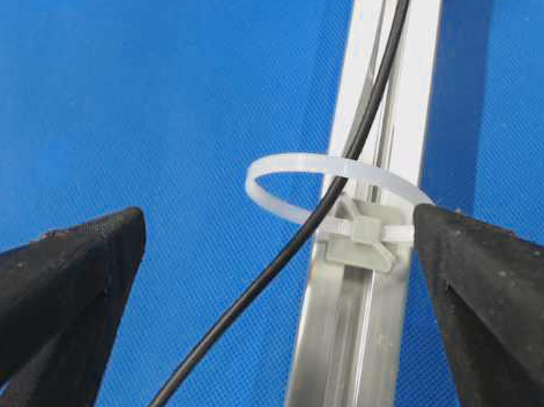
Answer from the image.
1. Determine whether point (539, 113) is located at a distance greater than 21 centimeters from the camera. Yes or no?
Yes.
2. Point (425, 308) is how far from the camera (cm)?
24.2 centimeters.
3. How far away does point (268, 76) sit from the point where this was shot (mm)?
273 millimeters.
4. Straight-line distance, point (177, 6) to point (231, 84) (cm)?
4.0 centimeters.
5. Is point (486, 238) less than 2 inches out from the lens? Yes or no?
No.
